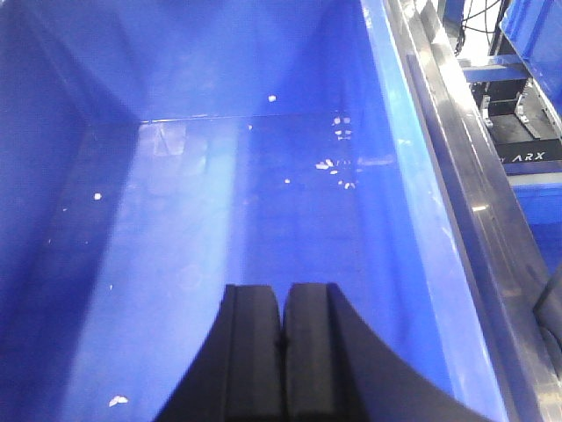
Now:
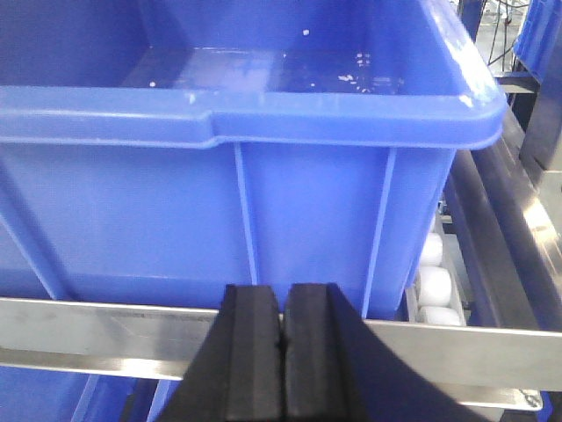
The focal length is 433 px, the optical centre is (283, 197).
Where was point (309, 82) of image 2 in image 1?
[283, 176]
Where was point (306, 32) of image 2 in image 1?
[272, 98]
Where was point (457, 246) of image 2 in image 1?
hidden
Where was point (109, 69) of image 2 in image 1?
[39, 194]
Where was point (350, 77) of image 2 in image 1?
[330, 164]
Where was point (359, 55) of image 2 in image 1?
[337, 121]
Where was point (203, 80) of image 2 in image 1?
[157, 181]
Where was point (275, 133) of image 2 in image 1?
out of view
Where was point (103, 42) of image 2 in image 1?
[25, 169]
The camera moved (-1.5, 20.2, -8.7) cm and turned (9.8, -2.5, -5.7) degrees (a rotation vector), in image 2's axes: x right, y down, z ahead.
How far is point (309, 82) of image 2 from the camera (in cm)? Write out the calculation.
Same point in image 1: (283, 176)
Lens distortion: small
Corrected for the turn = (283, 176) rotated by (-9.8, 2.5, 5.7) degrees = (300, 251)
Parallax in y = 251 - 82 = 169 px
Pixels from centre = 251 - 197 = 54 px
Depth = (focal length · move down - pixels from centre · move ahead) / parallax = (433 · 20.2 - 54 · (-8.7)) / 169 = (8746.6 - (-469.8)) / 169 = 9216.4 / 169 = 54.5 cm
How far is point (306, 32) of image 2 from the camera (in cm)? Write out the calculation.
Same point in image 1: (272, 98)
Lens distortion: small
Corrected for the turn = (272, 98) rotated by (-9.8, 2.5, 5.7) degrees = (297, 174)
Parallax in y = 174 - 32 = 142 px
Pixels from centre = 174 - 197 = -23 px
Depth = (focal length · move down - pixels from centre · move ahead) / parallax = (433 · 20.2 - (-23) · (-8.7)) / 142 = (8746.6 - 200.1) / 142 = 8546.5 / 142 = 60.2 cm
